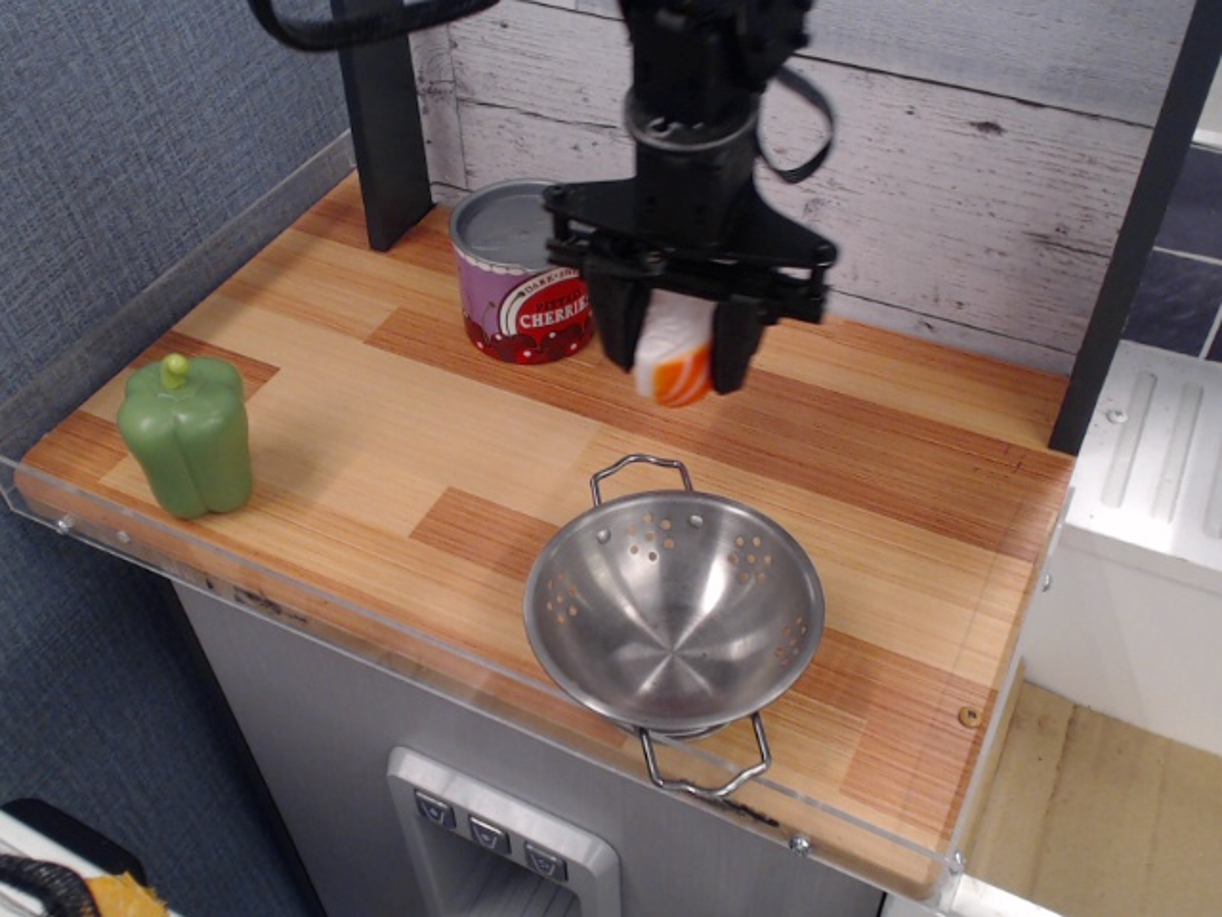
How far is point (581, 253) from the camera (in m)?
0.406
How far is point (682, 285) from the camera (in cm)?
40.0
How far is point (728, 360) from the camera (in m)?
0.406
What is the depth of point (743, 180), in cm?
38.6
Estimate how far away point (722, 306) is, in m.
0.387
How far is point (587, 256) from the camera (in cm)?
39.7
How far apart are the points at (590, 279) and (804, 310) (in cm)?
7.4
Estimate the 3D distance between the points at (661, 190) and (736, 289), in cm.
4.6
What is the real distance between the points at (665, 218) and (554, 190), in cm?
4.7
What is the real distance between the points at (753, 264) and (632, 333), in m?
0.059
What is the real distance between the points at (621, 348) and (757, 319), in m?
0.058
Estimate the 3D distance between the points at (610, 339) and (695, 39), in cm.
12.7
